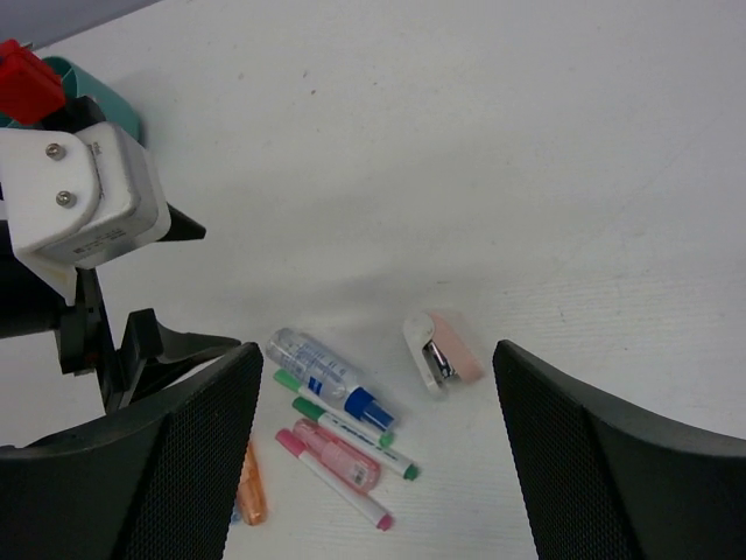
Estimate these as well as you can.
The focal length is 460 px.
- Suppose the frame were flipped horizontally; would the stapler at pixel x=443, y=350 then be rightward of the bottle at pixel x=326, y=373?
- no
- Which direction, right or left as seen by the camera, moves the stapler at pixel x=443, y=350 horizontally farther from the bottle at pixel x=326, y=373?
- right
